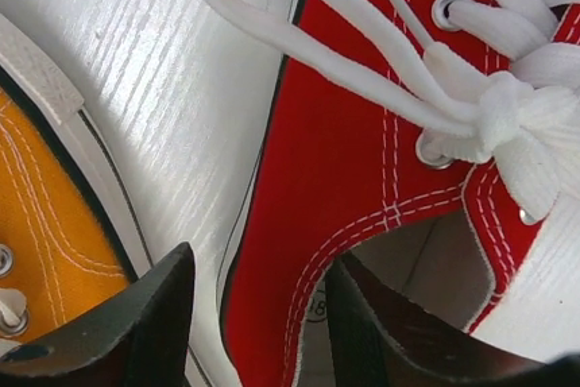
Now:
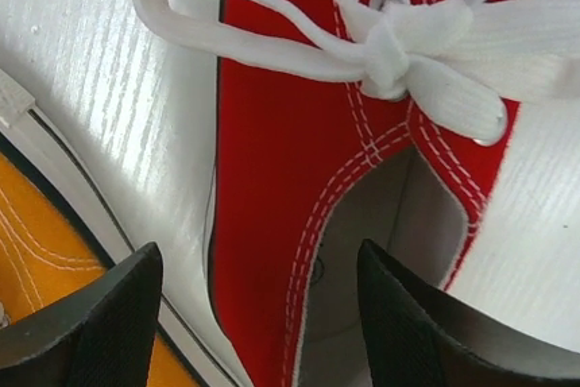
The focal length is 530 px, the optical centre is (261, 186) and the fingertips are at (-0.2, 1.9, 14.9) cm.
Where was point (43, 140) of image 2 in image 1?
[88, 143]
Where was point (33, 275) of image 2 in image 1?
[58, 273]
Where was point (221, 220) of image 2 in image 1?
[246, 241]
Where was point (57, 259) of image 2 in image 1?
[83, 261]
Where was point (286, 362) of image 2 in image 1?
out of view
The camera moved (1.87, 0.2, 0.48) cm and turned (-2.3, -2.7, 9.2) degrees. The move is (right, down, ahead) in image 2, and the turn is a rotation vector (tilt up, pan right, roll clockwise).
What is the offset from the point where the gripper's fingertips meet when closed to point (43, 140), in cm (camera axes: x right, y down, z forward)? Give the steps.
In image 1: (88, 143)
Lens distortion: small
With the camera's turn undone = (88, 143) rotated by (2.3, 2.7, -9.2) degrees = (108, 148)
Disparity in x = 108 − 43 = 65 px
Pixels from centre = 108 − 261 = -153 px
Depth = (focal length × move right − pixels from centre × move ahead) ÷ disparity = (530 × 1.87 − (-153) × 0.48) ÷ 65 = (991.1 − (-73.44)) ÷ 65 = 1064.54 ÷ 65 = 16.4 cm
Right of the camera = (x − centre x) × depth ÷ focal length = (43 − 261) × 16.4 ÷ 530 = -6.7 cm
Down from the camera = (y − centre y) × depth ÷ focal length = (140 − 186) × 16.4 ÷ 530 = -1.4 cm
Offset = (right, down, depth) − fingertips = (-6.7, -1.4, 16.4) − (-0.2, 1.9, 14.9) = (-6.5, -3.3, 1.5) cm
Would closing now pinch that exact spot? no
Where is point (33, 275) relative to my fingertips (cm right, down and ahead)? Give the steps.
In image 1: (58, 273)
Lens distortion: small
With the camera's turn undone = (58, 273) rotated by (2.3, 2.7, -9.2) degrees = (102, 279)
Disparity in x = 102 − 33 = 69 px
Pixels from centre = 102 − 261 = -159 px
Depth = (focal length × move right − pixels from centre × move ahead) ÷ disparity = (530 × 1.87 − (-159) × 0.48) ÷ 69 = (991.1 − (-76.32)) ÷ 69 = 1067.42 ÷ 69 = 15.5 cm
Right of the camera = (x − centre x) × depth ÷ focal length = (33 − 261) × 15.5 ÷ 530 = -6.7 cm
Down from the camera = (y − centre y) × depth ÷ focal length = (275 − 186) × 15.5 ÷ 530 = 2.6 cm
Offset = (right, down, depth) − fingertips = (-6.7, 2.6, 15.5) − (-0.2, 1.9, 14.9) = (-6.5, 0.7, 0.6) cm
Would closing now pinch that exact spot? no
